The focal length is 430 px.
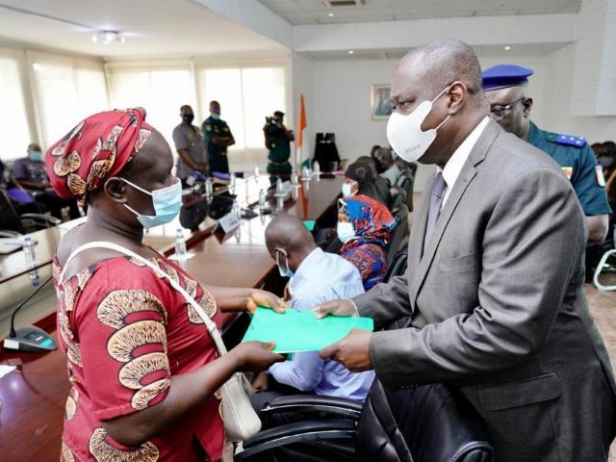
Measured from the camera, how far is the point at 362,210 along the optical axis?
2663mm

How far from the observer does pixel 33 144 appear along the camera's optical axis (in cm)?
703

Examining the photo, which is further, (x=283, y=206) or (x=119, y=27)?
(x=119, y=27)

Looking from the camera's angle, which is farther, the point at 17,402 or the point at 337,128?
the point at 337,128

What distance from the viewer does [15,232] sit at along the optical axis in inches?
146

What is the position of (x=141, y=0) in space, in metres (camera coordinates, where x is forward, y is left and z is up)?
(4.68, 1.77, 2.45)

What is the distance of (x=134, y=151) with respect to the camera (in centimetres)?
90

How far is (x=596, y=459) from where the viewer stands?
95cm

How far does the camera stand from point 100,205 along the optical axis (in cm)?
93

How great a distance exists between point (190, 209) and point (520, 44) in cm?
651

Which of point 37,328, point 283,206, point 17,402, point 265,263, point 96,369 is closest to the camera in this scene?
point 96,369

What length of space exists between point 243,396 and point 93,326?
1.64 ft

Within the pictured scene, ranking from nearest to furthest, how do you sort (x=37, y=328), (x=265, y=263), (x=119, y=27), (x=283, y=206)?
(x=37, y=328)
(x=265, y=263)
(x=283, y=206)
(x=119, y=27)

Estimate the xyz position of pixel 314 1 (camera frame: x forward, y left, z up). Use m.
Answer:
(6.36, -0.10, 3.36)

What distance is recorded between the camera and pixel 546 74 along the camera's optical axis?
8.51m

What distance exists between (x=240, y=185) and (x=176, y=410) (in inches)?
203

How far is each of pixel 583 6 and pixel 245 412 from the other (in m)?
7.55

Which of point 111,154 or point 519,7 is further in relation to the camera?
point 519,7

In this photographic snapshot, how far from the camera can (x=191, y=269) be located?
2396mm

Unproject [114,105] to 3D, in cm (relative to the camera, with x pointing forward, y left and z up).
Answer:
(988, 434, 281)

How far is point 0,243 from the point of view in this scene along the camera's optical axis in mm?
2916

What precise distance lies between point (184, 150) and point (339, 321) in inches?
203

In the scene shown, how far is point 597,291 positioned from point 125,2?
5.66 m
